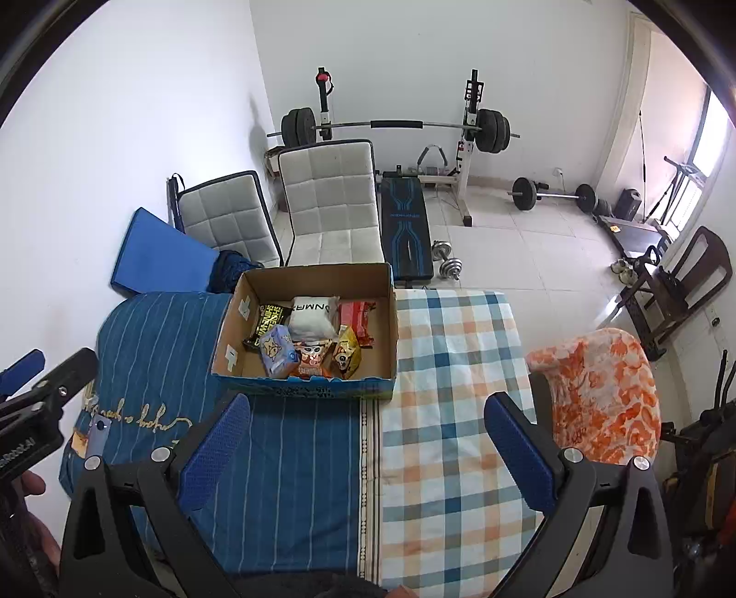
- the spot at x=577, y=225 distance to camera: 214.4 cm
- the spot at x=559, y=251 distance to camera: 194.0 cm
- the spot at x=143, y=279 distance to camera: 80.0 cm
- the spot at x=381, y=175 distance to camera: 232.8 cm
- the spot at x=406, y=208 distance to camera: 200.3 cm
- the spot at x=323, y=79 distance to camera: 161.2 cm
